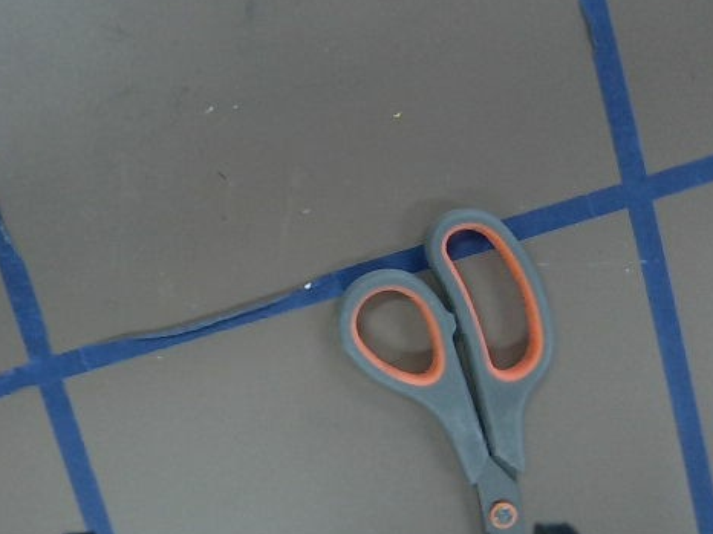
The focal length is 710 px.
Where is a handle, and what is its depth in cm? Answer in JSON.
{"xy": [505, 390], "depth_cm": 27.3}
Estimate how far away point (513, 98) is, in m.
0.268
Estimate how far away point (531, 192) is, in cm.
27.2
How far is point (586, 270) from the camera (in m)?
0.277
